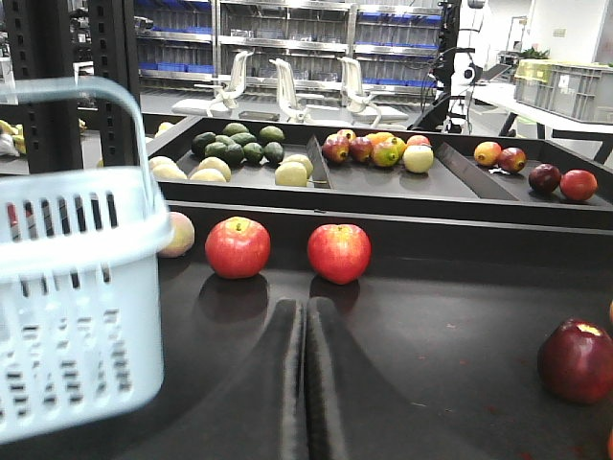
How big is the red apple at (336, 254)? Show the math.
True size ≈ 9.5 cm
Endpoints: (307, 254), (370, 254)
Size in pixels = 370 - 307 = 63 px
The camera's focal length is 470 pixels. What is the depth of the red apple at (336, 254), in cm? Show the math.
Distance from the camera = focal length · true size / size in pixels = 470 · 9.5 / 63 = 70.9 cm
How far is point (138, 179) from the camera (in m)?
0.521
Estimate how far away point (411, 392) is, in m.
0.515
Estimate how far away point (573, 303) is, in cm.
72.0
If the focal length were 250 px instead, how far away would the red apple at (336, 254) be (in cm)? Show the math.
Distance from the camera = focal length · true size / size in pixels = 250 · 9.5 / 63 = 37.7 cm
